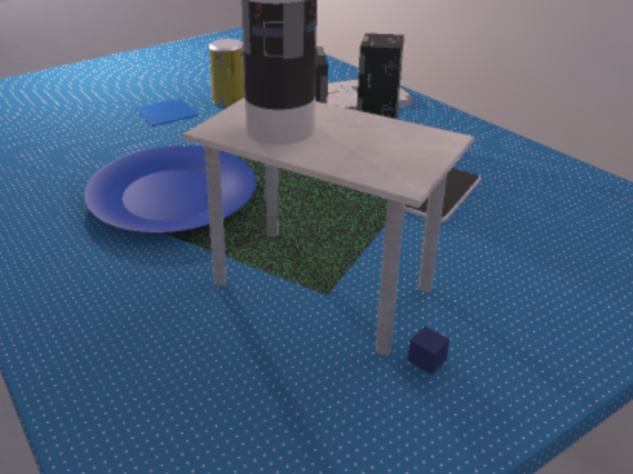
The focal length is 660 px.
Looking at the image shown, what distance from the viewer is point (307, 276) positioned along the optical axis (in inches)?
32.97

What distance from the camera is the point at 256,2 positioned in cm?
60.7

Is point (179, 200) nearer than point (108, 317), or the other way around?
point (108, 317)

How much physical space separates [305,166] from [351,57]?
3.507ft

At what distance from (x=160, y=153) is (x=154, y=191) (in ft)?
0.342

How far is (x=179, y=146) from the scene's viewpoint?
107.7 centimetres

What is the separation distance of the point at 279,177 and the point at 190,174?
0.143 meters

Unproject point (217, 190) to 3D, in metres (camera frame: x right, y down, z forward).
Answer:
(-0.112, -0.053, 0.740)

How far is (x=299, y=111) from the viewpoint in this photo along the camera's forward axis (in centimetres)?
67.3

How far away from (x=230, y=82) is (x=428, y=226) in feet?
2.021

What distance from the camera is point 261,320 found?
30.23 inches

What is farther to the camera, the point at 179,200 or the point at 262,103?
the point at 179,200

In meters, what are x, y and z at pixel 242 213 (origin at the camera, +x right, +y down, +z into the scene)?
(-0.107, -0.034, 0.952)

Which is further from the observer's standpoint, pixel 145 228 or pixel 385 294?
pixel 145 228

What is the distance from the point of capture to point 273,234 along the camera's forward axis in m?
0.902

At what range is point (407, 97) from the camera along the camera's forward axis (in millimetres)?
1275

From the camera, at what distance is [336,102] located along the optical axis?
1254 mm
